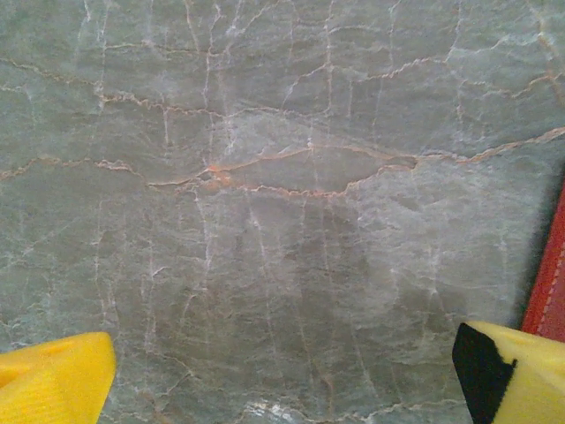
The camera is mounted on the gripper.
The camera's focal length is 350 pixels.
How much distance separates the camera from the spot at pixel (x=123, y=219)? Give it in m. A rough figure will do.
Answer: Approx. 0.13 metres
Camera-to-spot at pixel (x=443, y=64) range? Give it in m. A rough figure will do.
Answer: Approx. 0.12 metres
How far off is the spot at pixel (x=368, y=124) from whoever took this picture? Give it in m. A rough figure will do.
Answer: Approx. 0.12 metres
